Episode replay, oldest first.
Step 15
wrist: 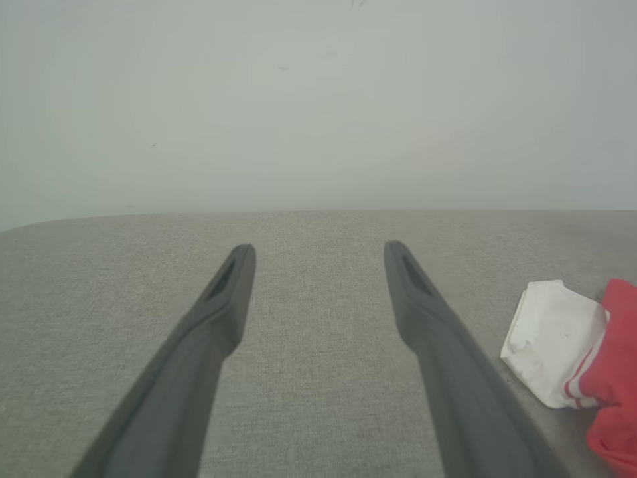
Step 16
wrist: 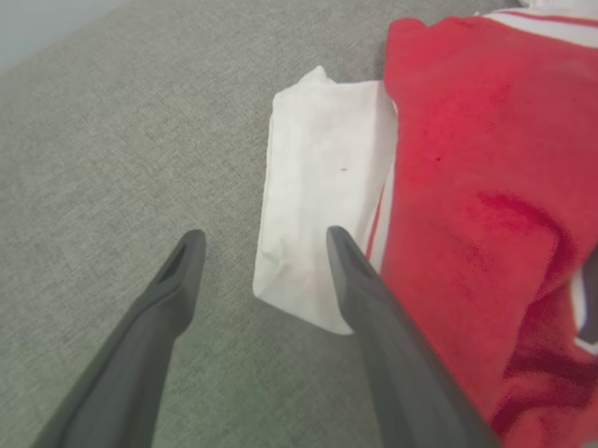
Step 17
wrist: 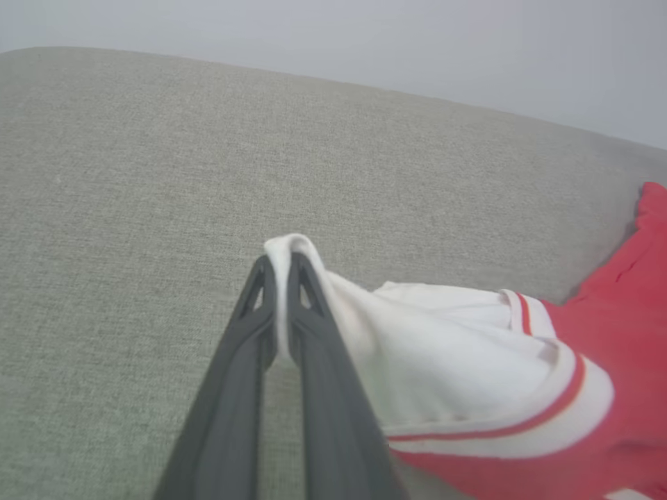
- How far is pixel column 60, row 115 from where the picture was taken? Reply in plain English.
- Depth: 231 mm.
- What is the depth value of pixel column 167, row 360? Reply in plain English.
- Maybe 143 mm.
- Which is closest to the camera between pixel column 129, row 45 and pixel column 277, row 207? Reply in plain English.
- Pixel column 277, row 207 is closest.
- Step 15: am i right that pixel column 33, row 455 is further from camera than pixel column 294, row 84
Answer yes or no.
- no
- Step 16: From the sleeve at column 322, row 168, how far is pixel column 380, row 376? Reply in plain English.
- roughly 98 mm
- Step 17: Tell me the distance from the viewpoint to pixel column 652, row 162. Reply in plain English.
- The depth is 418 mm.
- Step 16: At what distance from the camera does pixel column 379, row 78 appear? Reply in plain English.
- Roughly 173 mm from the viewpoint.
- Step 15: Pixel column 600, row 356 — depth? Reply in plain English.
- The camera is 181 mm from pixel column 600, row 356.
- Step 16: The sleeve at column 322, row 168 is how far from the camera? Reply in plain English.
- It's roughly 145 mm from the lens.
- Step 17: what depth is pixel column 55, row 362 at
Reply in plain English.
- It's roughly 131 mm from the lens.
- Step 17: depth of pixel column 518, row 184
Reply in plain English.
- I'd say 292 mm.
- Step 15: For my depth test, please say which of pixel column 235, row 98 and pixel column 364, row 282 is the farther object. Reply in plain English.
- Pixel column 235, row 98 is further away.
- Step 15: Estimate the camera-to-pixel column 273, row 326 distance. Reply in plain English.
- I'd estimate 249 mm.
